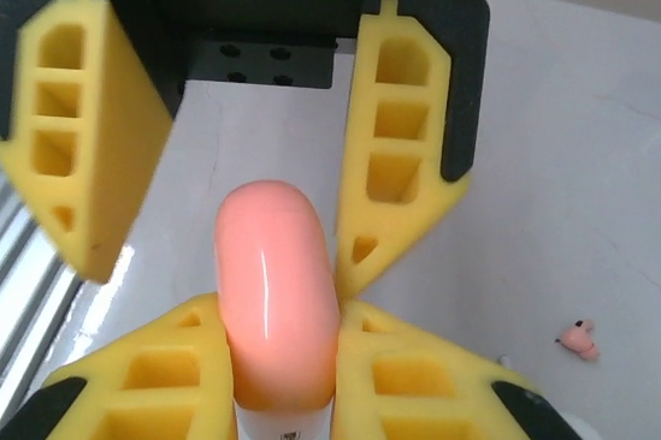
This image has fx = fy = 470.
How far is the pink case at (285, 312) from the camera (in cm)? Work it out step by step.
Physical span ~ 1.9 cm
Edge pixels: (223, 323), (337, 304)
Apparent span = sqrt((337 - 223)**2 + (323 - 304)**2) = 116 px
Depth = focal length * physical span / apparent span = 470 * 1.9 / 116 = 7.7 cm
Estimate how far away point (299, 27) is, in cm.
13.9
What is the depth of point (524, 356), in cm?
30.4
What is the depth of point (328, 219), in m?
0.353
